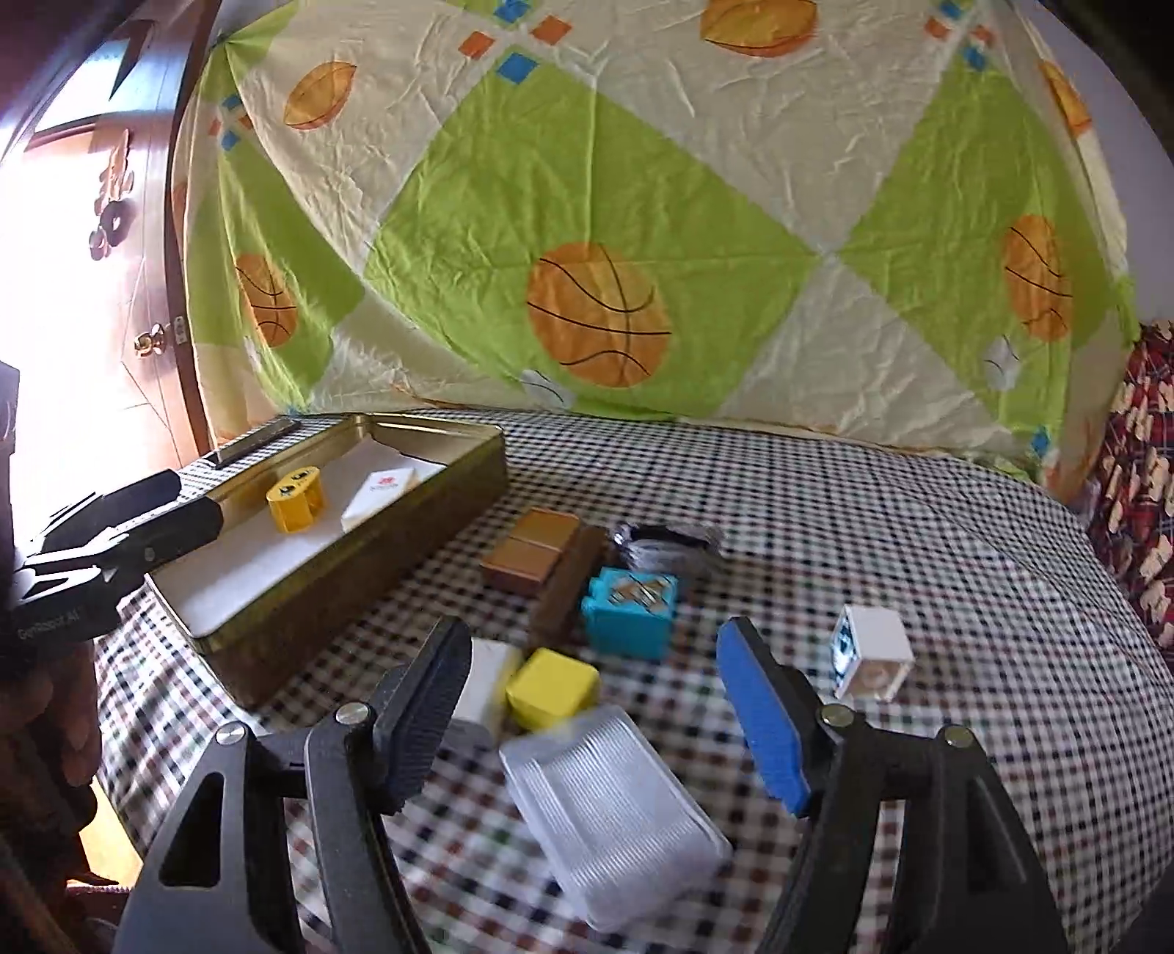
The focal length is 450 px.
**To drop the white box seen at x=870, y=643 out of the shot soonest, which way should the camera pan, right or left?**
left

**If something struck the white box seen at x=870, y=643 on its right as seen in the photo, would the white box seen at x=870, y=643 move toward the edge or the middle of the frame?**
the middle

